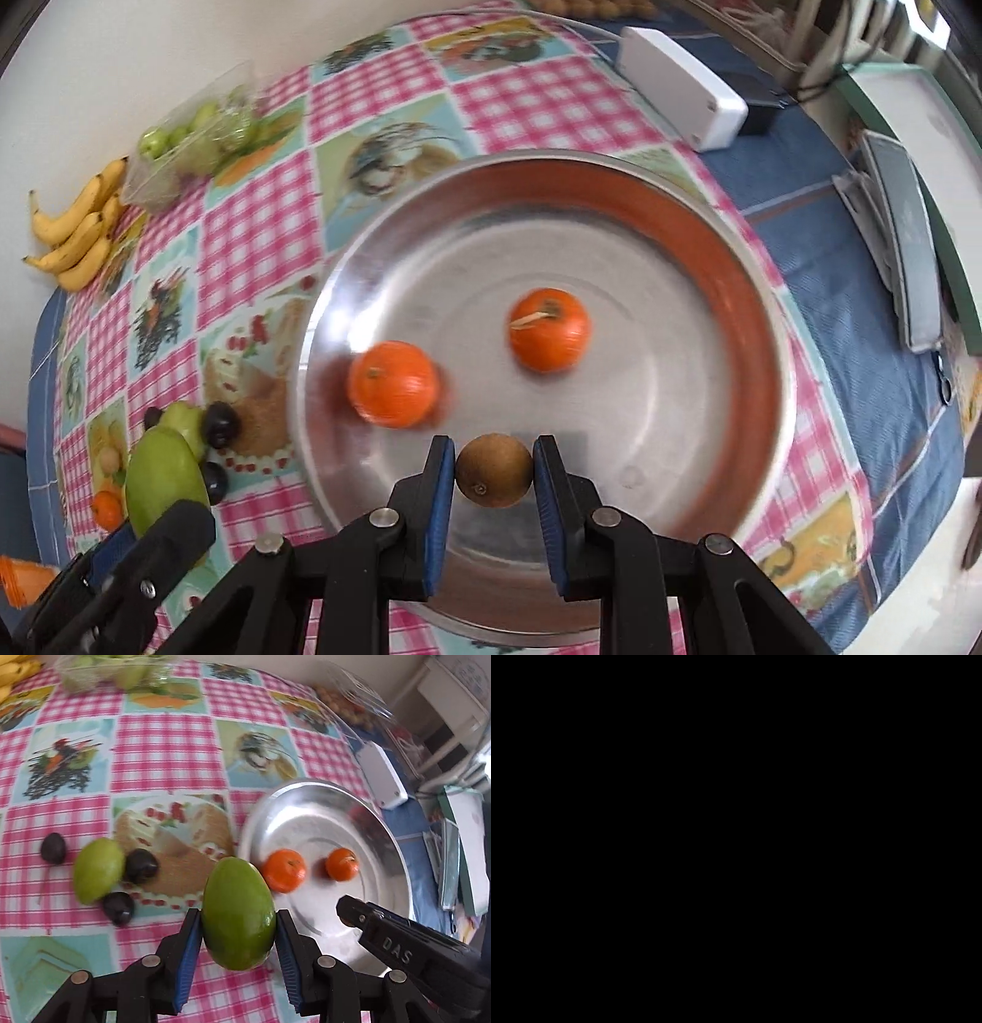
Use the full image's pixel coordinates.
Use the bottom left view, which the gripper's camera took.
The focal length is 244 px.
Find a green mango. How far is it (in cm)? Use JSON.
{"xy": [237, 913], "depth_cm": 10.3}
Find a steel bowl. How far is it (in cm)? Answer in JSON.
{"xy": [382, 825], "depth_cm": 27.1}
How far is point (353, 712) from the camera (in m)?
0.430
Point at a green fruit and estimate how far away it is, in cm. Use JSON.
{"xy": [96, 869], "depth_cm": 15.2}
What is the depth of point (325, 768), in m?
0.324
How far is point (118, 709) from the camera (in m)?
0.246
